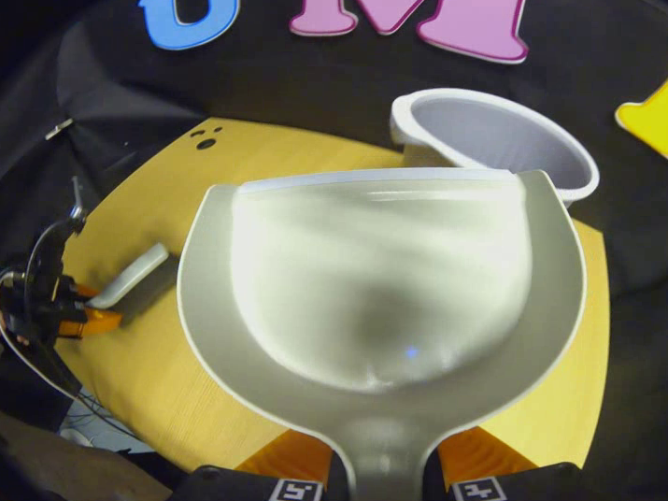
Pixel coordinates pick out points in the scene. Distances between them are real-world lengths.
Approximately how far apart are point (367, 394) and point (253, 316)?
8.2 centimetres

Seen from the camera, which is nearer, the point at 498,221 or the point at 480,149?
the point at 498,221

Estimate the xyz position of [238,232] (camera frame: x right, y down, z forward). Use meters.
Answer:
(-0.062, -0.014, 0.187)

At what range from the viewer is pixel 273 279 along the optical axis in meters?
0.177

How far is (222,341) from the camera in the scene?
0.457 ft

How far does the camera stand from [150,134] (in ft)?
2.354

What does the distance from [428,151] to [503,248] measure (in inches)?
4.85

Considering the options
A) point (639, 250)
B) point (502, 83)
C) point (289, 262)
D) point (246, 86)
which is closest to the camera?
point (289, 262)

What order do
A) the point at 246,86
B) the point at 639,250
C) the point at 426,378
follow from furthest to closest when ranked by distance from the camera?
the point at 246,86 > the point at 639,250 > the point at 426,378

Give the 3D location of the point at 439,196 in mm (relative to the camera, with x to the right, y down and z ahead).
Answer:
(59, -36, 161)

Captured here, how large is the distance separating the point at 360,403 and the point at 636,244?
0.637m

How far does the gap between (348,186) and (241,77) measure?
56.2cm

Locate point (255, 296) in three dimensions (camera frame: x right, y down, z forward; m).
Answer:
(-0.048, 0.030, 0.173)

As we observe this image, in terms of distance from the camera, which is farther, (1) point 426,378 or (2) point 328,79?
(2) point 328,79

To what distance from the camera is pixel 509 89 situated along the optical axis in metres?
0.303

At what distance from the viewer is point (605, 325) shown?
33.3 centimetres

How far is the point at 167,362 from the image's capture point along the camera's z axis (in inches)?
14.35

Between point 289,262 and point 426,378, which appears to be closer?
point 426,378

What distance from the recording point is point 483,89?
328mm

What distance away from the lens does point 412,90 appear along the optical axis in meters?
0.393

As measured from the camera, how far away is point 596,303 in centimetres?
36.1

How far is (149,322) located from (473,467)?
48.4 centimetres

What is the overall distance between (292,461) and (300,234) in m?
0.137
